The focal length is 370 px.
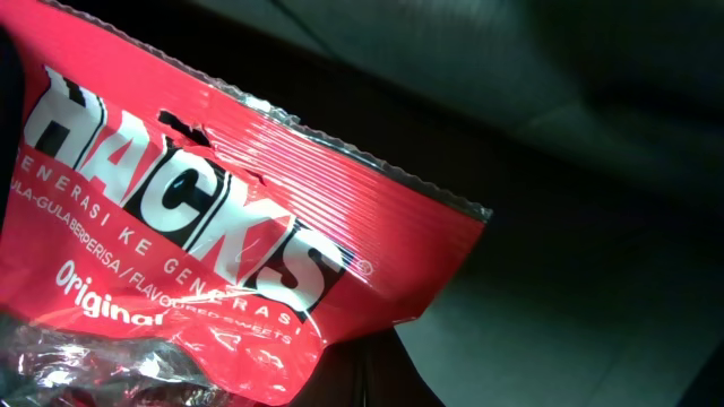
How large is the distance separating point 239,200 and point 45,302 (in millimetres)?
55

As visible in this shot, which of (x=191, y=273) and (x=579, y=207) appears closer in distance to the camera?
(x=191, y=273)

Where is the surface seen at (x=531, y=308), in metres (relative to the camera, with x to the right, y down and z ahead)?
(0.053, 0.032, 0.111)

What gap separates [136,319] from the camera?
0.085 metres

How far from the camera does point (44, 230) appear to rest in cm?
9.1

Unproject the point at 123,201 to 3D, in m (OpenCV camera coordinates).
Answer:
(-0.057, 0.000, 0.088)

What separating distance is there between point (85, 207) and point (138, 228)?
0.016 metres

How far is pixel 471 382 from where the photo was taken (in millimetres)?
118

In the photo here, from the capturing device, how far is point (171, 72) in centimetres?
8.0

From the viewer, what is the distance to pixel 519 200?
109 mm

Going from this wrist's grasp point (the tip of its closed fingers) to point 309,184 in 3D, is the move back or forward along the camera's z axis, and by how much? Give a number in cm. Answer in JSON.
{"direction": "back", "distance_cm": 1.9}

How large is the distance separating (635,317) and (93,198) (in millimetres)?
149

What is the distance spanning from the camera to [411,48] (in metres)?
0.108

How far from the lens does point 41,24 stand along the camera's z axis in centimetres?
8.5

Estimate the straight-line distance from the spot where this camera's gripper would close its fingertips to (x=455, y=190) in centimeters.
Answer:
5.2

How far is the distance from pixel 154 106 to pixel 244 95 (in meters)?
0.024

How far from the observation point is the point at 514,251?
4.37 inches

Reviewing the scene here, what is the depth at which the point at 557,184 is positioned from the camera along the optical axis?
0.347ft

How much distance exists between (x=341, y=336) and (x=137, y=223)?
5.5 cm

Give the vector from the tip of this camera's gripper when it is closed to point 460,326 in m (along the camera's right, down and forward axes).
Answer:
(0.033, 0.005, 0.023)

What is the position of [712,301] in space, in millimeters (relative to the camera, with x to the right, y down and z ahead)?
(97, 27, 100)

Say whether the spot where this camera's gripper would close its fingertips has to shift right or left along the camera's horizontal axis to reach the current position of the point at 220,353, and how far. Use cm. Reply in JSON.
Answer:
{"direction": "left", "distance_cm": 3.2}

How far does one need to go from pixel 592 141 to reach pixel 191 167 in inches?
4.13

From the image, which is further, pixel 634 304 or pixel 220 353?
pixel 634 304
